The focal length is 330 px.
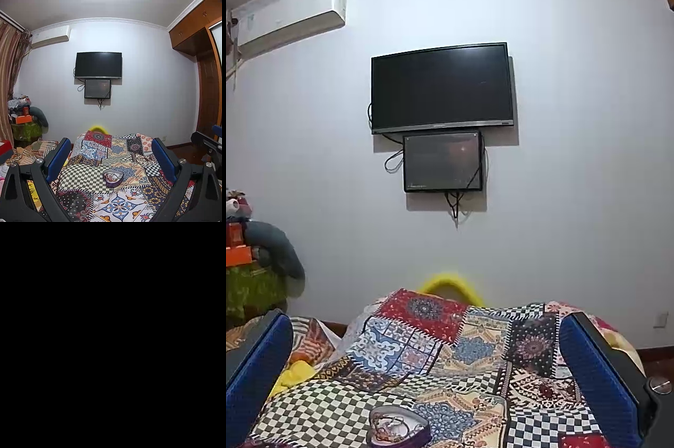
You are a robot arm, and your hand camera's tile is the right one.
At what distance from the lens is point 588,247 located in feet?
5.098

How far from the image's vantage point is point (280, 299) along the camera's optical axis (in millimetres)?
1782

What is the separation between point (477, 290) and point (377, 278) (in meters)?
0.557

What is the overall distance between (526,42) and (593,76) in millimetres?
383

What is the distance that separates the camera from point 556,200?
5.113 ft

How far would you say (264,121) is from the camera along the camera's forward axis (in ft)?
5.942

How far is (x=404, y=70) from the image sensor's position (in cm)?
154.5

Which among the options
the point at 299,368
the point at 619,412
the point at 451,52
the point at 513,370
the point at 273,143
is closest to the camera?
the point at 619,412

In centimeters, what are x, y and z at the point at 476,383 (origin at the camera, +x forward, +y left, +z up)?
(59.4, -5.8, -31.5)

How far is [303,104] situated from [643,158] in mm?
1943

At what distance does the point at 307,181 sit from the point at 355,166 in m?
0.332

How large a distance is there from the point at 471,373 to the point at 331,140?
1.519 m

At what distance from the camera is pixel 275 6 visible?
5.182ft

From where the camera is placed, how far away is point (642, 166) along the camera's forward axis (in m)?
1.451

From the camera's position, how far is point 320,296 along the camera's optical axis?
1.856 metres

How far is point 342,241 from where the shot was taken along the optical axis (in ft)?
5.862

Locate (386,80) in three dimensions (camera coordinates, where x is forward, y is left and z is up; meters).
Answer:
(1.568, 0.319, 0.754)

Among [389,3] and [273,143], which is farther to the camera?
[273,143]

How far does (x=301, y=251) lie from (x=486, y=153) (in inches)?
48.33

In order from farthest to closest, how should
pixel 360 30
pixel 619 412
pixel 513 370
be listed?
pixel 360 30 → pixel 513 370 → pixel 619 412

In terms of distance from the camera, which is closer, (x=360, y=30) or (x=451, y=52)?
(x=451, y=52)

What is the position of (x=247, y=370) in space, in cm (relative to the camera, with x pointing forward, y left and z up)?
(7.6, 5.9, -4.4)

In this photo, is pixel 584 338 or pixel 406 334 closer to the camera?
pixel 584 338
